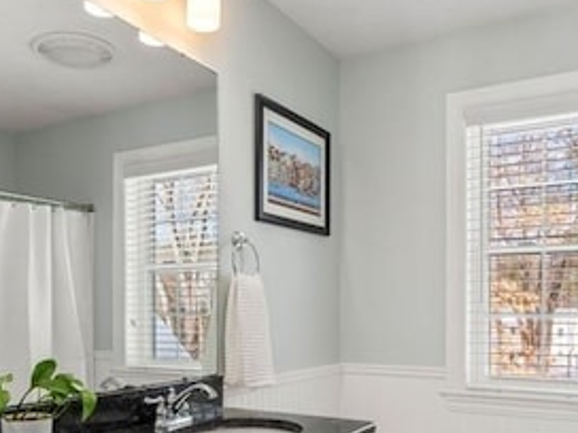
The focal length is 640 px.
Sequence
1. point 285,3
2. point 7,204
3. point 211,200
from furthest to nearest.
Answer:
1. point 285,3
2. point 211,200
3. point 7,204

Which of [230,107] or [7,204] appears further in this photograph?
[230,107]

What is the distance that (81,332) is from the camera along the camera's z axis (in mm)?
1641

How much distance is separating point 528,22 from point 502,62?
0.18 meters

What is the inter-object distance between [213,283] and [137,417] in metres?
0.55

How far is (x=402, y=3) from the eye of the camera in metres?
2.66

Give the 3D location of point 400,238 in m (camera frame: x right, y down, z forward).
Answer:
(0.49, 0.11, 2.90)

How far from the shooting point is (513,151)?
2.78 m

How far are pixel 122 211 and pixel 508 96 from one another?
1723 millimetres

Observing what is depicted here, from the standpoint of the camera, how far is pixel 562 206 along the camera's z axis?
2.65m

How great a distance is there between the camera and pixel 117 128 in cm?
182

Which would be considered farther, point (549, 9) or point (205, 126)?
point (549, 9)

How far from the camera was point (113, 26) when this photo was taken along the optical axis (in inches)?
73.3

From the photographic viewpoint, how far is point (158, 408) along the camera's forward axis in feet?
5.95

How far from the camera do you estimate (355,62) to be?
313 centimetres

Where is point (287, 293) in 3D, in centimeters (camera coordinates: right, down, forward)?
(-1, 33, 259)

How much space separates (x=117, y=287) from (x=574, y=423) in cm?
186

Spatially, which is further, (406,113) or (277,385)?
(406,113)

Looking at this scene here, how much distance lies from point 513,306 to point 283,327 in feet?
3.18

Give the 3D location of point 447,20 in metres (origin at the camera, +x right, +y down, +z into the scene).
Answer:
(0.64, -0.79, 2.80)

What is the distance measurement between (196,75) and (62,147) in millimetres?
650

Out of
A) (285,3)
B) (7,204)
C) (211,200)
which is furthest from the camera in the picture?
(285,3)

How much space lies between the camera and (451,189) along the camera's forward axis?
9.23 feet
